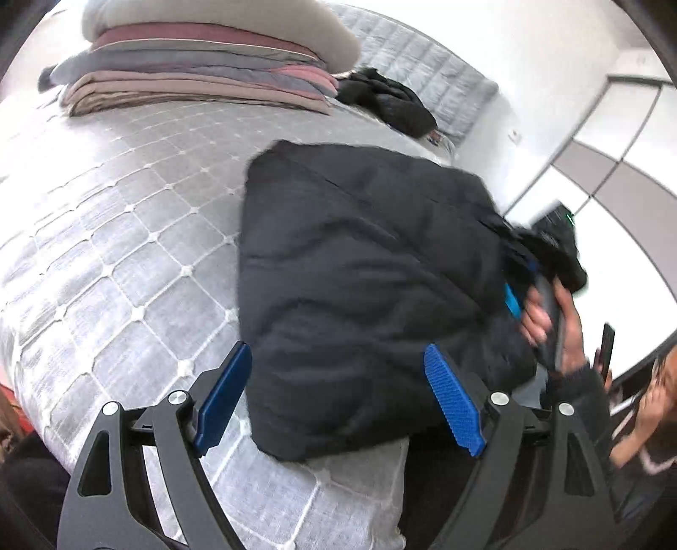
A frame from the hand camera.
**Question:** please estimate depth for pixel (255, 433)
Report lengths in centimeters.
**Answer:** 17

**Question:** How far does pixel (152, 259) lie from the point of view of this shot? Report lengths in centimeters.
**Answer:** 23

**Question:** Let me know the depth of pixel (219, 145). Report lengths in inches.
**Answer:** 16

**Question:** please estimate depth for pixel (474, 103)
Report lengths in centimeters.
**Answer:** 127

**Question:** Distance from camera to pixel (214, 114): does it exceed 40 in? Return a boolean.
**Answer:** false

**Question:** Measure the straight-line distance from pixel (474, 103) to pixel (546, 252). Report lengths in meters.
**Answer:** 1.68

